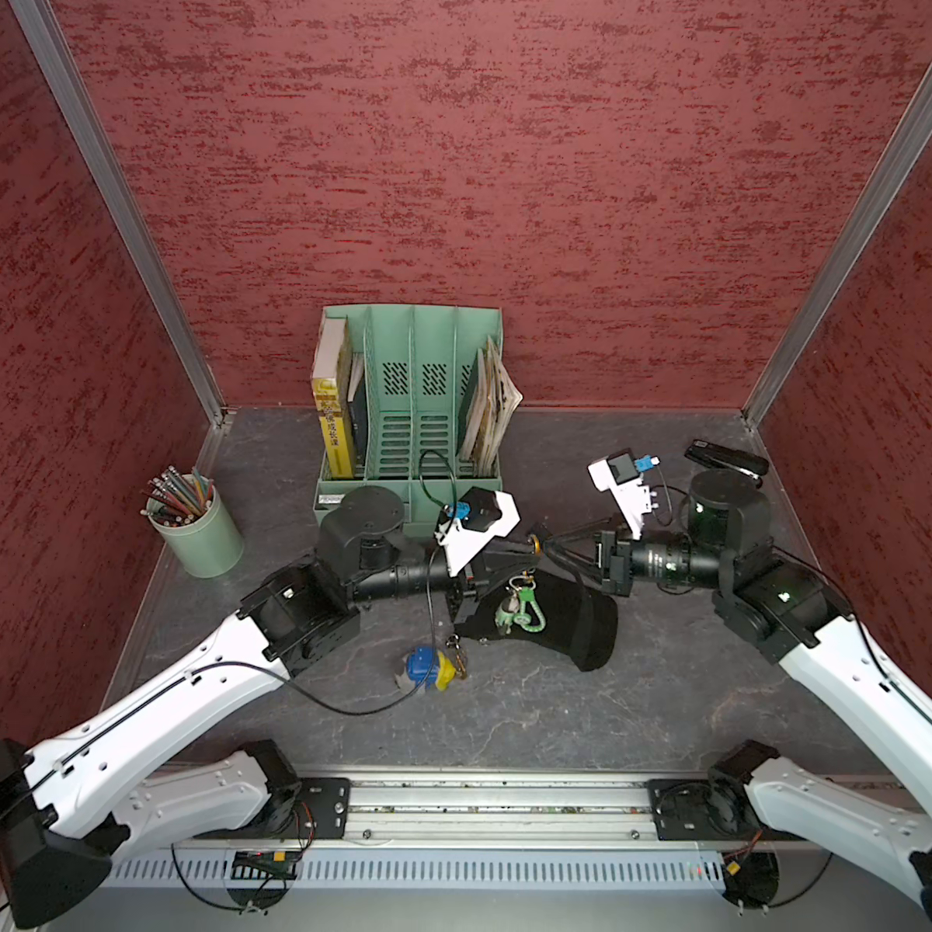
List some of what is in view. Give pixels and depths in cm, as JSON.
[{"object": "blue yellow figure keychain", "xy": [430, 670], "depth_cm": 82.6}, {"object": "dark book beside yellow", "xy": [356, 399], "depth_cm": 99.8}, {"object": "aluminium base rail", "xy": [406, 825], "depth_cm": 74.9}, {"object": "leaning paper booklets", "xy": [497, 397], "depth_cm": 95.3}, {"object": "green pencil cup", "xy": [193, 523], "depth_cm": 86.0}, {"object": "colored pencils bundle", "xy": [173, 499], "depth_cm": 91.0}]
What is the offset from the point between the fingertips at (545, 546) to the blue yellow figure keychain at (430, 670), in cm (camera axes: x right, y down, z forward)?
-14.3, 20.9, 17.6
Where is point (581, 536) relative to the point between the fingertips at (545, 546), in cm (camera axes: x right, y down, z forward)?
3.4, -1.6, -3.2
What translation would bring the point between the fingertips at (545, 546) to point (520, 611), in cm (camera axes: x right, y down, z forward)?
-2.7, 8.0, 1.7
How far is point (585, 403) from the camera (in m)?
1.27
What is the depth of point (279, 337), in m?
1.13
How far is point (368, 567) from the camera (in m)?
0.50
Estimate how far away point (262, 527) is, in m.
1.04
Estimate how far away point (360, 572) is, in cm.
49.7
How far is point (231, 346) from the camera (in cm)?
114.8
